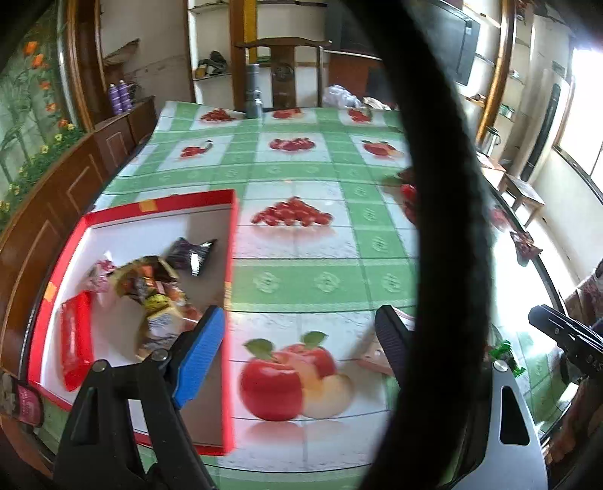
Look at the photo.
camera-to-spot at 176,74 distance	42.2 in
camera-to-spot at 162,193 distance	12.3 in
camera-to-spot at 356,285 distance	8.7 in
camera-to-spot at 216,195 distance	10.2 in
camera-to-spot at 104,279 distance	6.9 in
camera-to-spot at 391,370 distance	6.1 in
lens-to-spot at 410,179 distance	12.8 in
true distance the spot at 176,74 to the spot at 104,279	64.2 in
